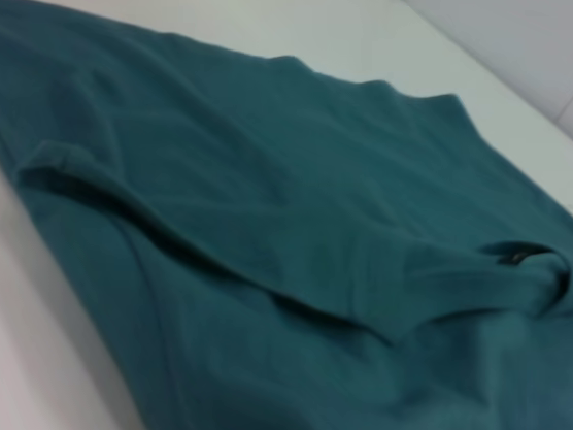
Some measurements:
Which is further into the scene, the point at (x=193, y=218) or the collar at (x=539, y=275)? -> Farther: the collar at (x=539, y=275)
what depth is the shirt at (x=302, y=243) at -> It's about 13.6 inches away.
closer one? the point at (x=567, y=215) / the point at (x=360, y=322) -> Closer: the point at (x=360, y=322)
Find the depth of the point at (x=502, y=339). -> It's about 13.9 inches away.
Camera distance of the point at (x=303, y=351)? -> That's 10.8 inches.
